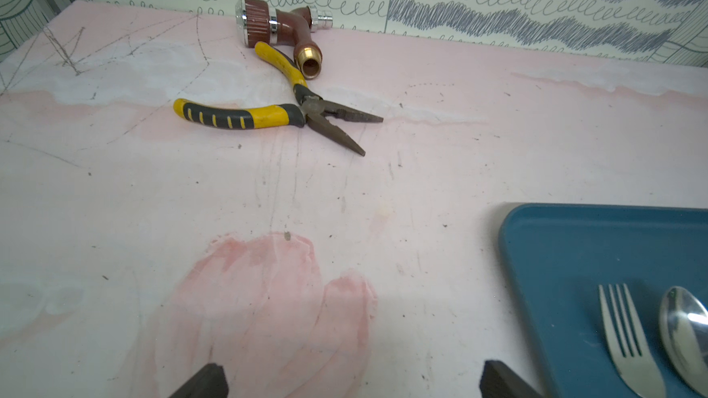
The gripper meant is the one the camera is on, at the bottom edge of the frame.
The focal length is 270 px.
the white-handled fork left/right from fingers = Right by 14.9 cm
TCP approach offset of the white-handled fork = 4.0 cm
